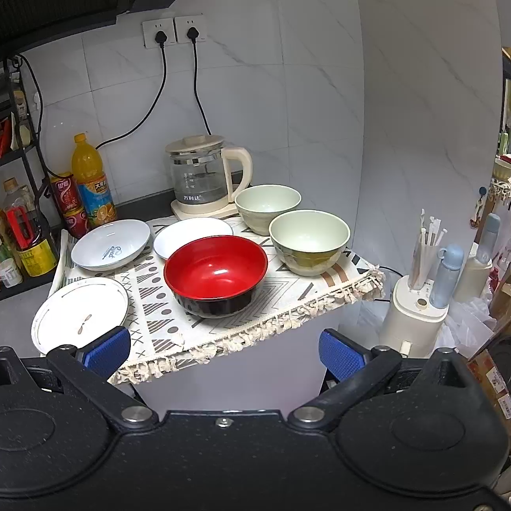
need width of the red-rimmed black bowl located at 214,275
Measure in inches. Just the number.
6.4

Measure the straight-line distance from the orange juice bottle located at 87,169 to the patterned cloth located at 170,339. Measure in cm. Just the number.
44.9

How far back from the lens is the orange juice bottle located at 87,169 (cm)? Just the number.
62.2

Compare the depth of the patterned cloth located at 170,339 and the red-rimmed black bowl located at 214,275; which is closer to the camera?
patterned cloth

